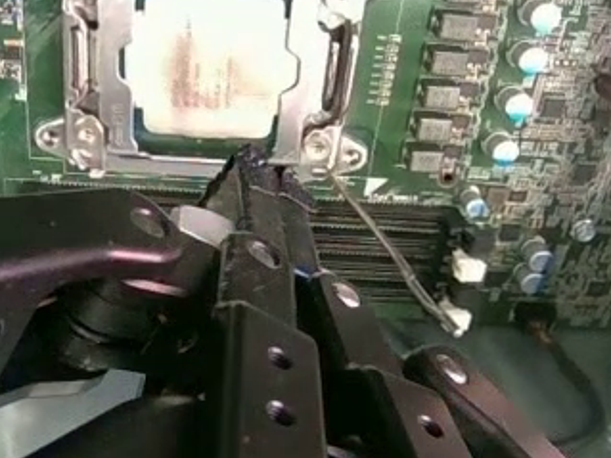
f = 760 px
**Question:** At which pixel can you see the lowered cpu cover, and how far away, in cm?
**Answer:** (x=334, y=77), 22.5 centimetres

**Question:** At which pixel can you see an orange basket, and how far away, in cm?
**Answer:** not in the image

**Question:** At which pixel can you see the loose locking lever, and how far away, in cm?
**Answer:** (x=389, y=248), 25.7 centimetres

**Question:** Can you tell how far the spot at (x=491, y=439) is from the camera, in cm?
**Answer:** approx. 10.8 centimetres

